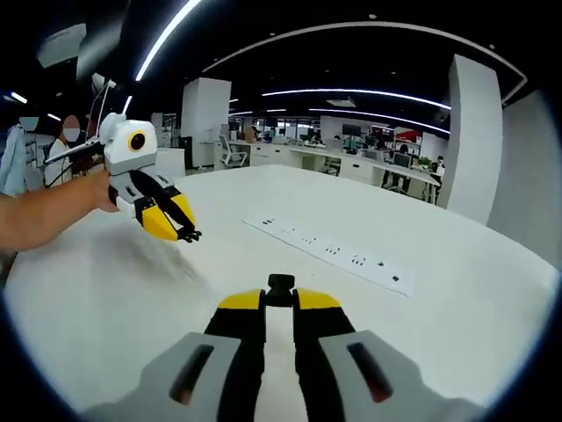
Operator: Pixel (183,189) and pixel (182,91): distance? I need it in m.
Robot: 5.647 metres
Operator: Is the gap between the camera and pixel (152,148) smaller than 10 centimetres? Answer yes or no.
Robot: no
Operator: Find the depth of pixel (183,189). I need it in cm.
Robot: 49.0 centimetres
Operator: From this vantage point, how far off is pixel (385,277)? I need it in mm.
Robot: 203 millimetres
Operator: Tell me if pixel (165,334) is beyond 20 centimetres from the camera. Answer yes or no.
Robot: no
